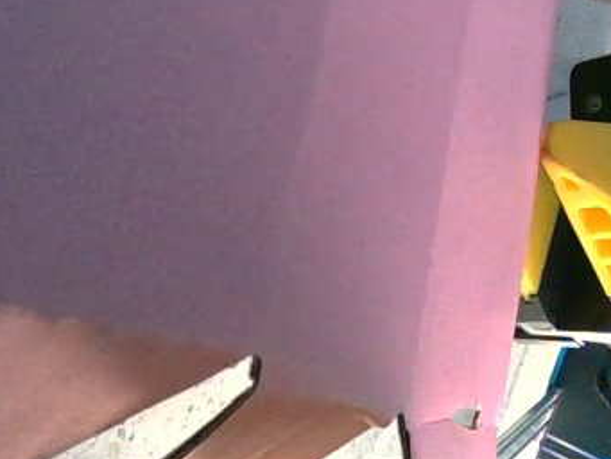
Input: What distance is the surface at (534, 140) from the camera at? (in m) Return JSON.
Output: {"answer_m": 0.194}
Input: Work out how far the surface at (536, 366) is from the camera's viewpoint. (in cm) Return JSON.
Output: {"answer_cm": 66.8}
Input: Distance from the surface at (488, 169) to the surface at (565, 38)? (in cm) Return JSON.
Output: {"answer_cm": 29.1}
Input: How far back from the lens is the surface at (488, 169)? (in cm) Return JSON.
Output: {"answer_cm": 18.1}
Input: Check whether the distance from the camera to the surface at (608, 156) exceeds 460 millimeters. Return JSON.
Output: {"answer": false}
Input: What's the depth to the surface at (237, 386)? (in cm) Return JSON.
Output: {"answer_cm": 27.6}
